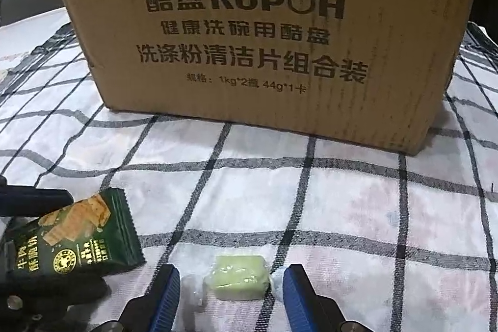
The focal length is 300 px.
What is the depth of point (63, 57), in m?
0.327
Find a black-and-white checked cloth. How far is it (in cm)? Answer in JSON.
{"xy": [447, 244], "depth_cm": 13.0}
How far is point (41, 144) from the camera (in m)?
0.213
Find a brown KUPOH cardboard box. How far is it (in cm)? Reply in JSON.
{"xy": [266, 34], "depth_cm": 13.7}
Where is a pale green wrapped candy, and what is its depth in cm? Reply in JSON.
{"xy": [239, 276], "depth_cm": 12.6}
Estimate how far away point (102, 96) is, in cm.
21.2
